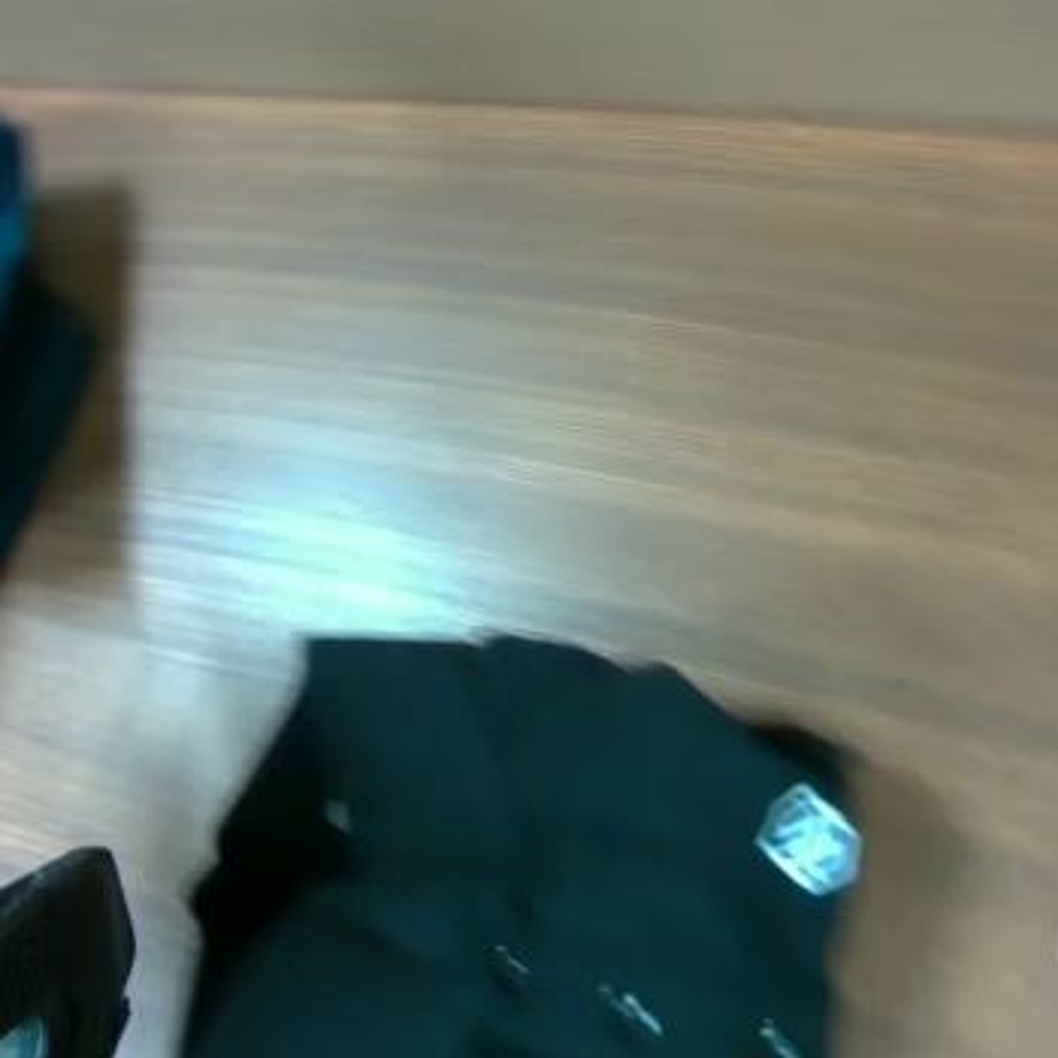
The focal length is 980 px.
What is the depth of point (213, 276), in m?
0.472
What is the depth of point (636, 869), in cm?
28.2
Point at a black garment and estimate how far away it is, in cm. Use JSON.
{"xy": [497, 908], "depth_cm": 28.6}
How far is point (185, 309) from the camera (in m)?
0.470
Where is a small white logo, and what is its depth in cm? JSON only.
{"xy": [805, 835], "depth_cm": 27.2}
